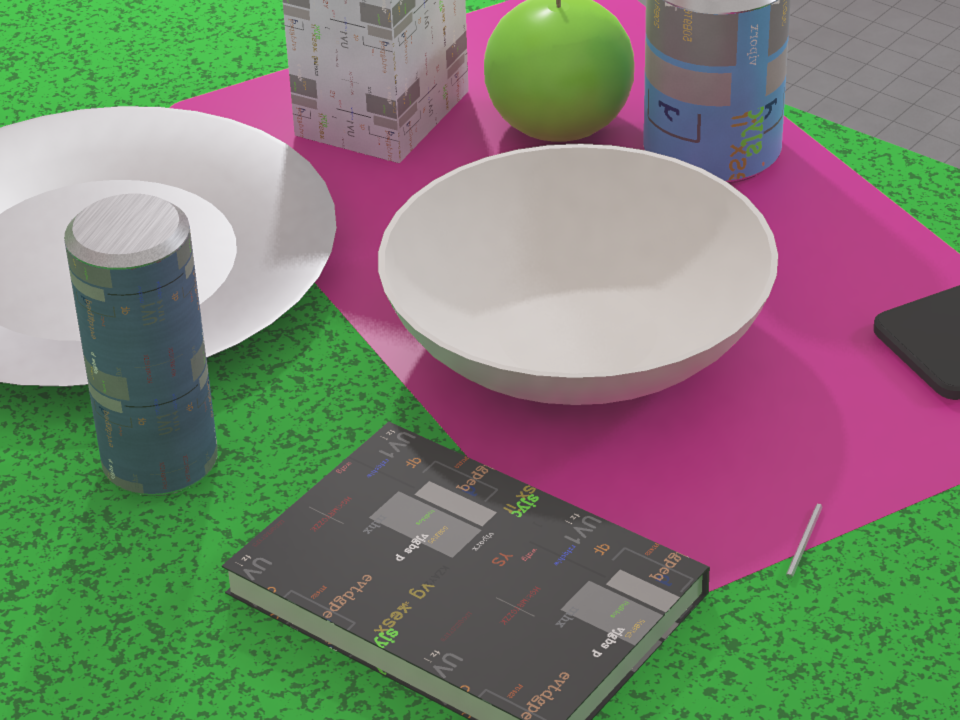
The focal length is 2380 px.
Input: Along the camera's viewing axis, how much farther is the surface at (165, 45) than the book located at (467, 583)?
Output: Approximately 38.7 cm.
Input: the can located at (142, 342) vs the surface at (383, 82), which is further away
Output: The surface at (383, 82).
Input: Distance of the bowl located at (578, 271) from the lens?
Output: Approximately 118.9 cm.
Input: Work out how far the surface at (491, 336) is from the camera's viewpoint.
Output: Approximately 115.0 cm.
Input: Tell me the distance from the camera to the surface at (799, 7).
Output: Approximately 283.1 cm.
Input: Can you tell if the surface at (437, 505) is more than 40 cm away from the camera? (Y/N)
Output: Y.
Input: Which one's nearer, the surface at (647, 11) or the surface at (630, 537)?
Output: The surface at (630, 537).
